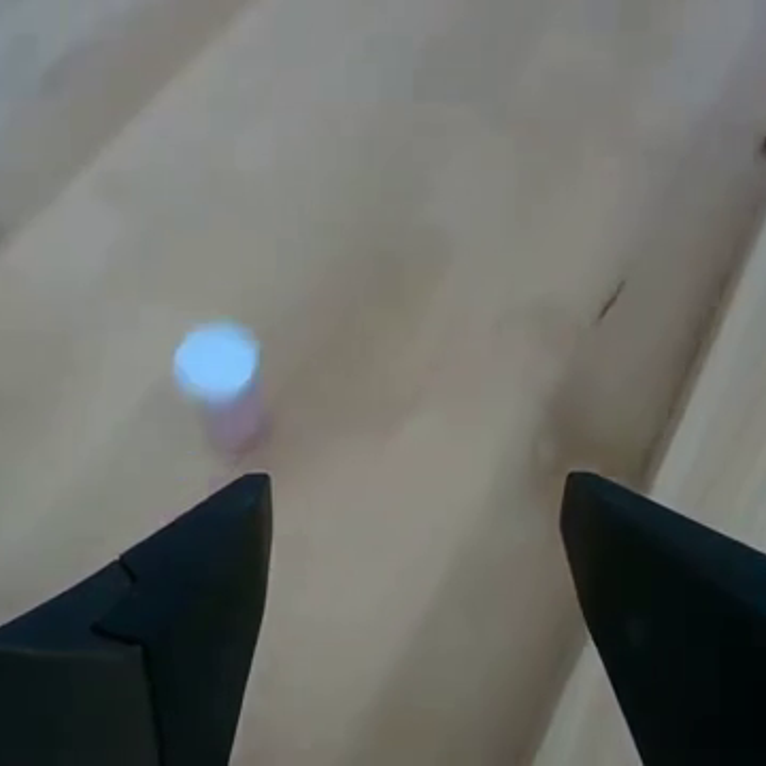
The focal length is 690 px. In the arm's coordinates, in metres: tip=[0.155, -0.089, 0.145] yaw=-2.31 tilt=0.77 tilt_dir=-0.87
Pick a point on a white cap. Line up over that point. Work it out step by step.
White cap: pixel (220, 350)
Where the gripper would land: (329, 614)
Gap right in the image ~ -0.042 m
Gap up in the image ~ 0.078 m
Image right, in the arm's axes = (cos(yaw), sin(yaw)) = (cos(-2.31), sin(-2.31)) = (-0.674, -0.739)
Image up, in the arm's axes = (-sin(yaw), cos(yaw)) = (0.739, -0.674)
Move = gap right * image right + gap up * image up = -0.042 * (-0.674, -0.739) + 0.078 * (0.739, -0.674) = (0.086, -0.022) m
Target = tip + move = (0.155, -0.089) + (0.086, -0.022) = (0.241, -0.111) m
Length of the move = sqrt(0.086**2 + (-0.022)**2) = 0.089 m
Lined up before the move (within 0.02 m)? 0.089 >= 0.02, so no
